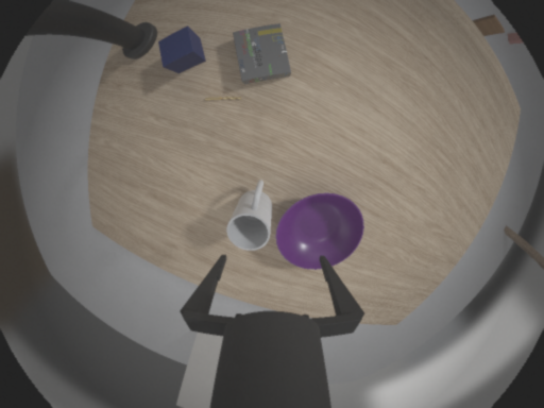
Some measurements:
Question: am i right that the box near (261, 53) is further from camera than the mug near (250, 226)
Return a boolean.
Answer: False

Question: am i right that the bowl near (320, 231) is further from camera than the block near (181, 50)
Return a boolean.
Answer: True

Question: am i right that the spot at pixel (387, 197) is further from camera than the spot at pixel (238, 92)
Return a boolean.
Answer: True

Question: Does the spot at pixel (309, 34) or the spot at pixel (163, 240) sit farther from the camera?
Answer: The spot at pixel (163, 240)

Question: Depth estimate for the spot at pixel (376, 74), please.
Answer: 25.2 cm

